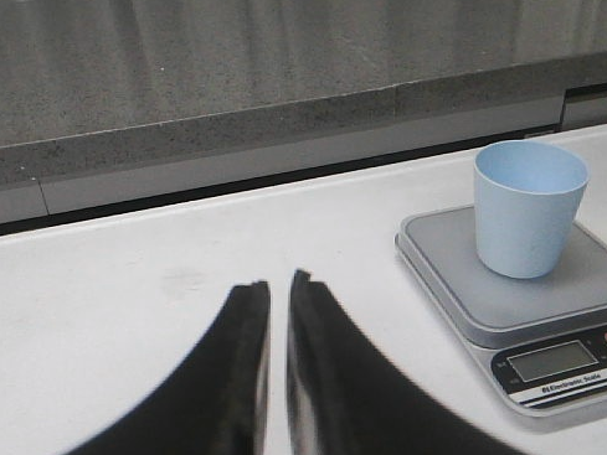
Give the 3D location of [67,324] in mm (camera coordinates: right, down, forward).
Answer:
(-192, 79, 497)

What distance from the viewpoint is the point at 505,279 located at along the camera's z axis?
467 millimetres

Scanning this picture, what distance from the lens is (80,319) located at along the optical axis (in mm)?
500

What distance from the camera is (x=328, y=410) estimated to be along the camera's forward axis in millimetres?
74

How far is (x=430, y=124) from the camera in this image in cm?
68.4

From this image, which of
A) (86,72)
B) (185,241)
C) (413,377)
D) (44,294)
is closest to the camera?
(413,377)

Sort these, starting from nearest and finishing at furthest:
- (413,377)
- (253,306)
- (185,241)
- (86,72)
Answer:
(253,306) < (413,377) < (185,241) < (86,72)

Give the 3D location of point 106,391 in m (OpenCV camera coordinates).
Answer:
(-0.141, 0.116, 0.440)

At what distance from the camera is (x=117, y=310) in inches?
19.96

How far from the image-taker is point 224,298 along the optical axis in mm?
516

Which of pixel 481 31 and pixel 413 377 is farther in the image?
pixel 481 31

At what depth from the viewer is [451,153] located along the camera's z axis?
2.327 feet

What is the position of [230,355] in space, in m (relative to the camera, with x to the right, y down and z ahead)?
(-0.010, 0.018, 0.087)

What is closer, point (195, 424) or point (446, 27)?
point (195, 424)

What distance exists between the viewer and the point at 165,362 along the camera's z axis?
460 millimetres

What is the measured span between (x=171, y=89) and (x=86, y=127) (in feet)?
0.369

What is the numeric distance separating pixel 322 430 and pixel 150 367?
1.332ft

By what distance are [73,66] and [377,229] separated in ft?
1.431

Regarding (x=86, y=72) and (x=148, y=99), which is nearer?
(x=148, y=99)

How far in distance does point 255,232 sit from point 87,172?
0.178 metres

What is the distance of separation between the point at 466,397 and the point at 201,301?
21.8 cm

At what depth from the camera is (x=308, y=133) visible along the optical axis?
643 millimetres

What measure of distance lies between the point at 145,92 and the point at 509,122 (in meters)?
0.417
